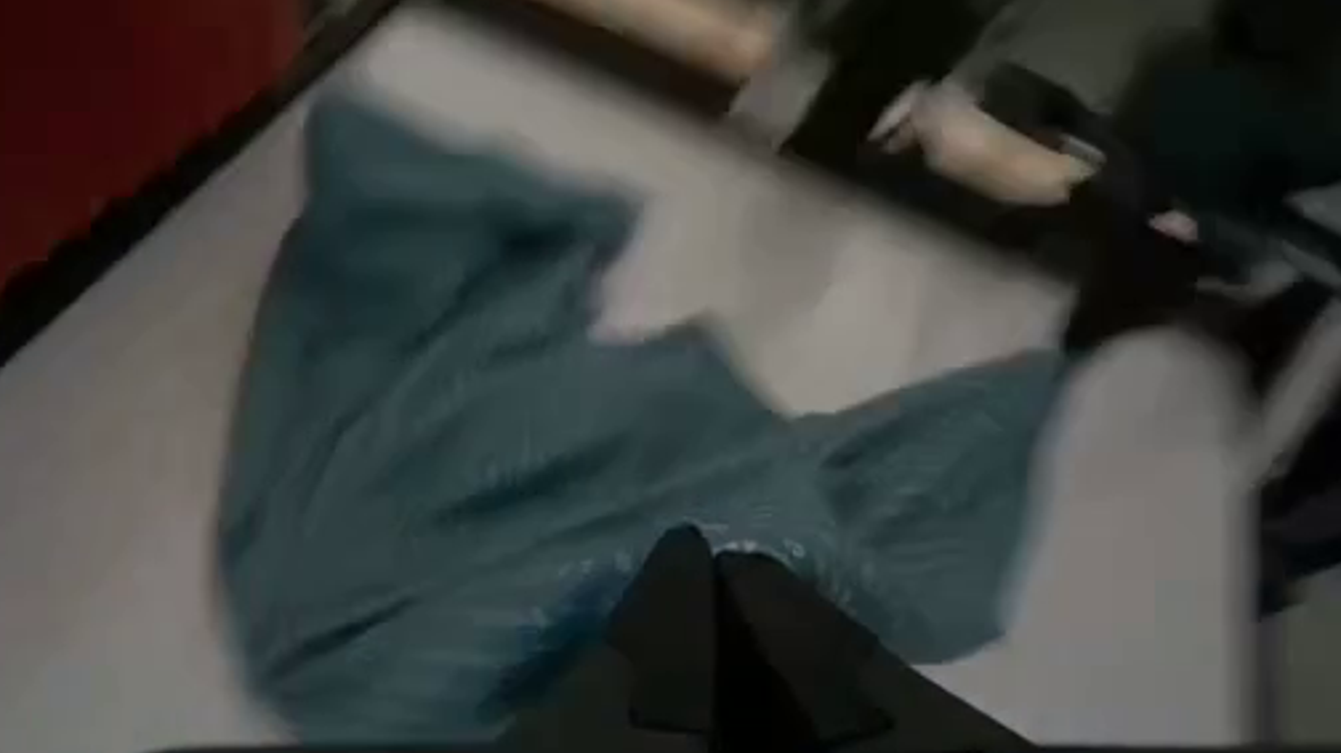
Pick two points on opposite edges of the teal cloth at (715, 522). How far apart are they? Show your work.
Physical span ≈ 44.2 cm
Endpoints: (241, 397), (998, 597)
Span in the image = √((998 − 241)² + (597 − 397)²) = 783 px
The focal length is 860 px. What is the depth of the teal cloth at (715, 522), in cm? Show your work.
Depth = focal length × physical span ÷ span in the image = 860 × 44.2 ÷ 783 = 48.5 cm
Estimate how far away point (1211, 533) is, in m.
0.568
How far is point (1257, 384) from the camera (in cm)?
64.9
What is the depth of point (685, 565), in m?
0.094
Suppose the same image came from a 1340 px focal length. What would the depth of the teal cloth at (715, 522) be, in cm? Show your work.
Depth = focal length × physical span ÷ span in the image = 1340 × 44.2 ÷ 783 = 75.6 cm
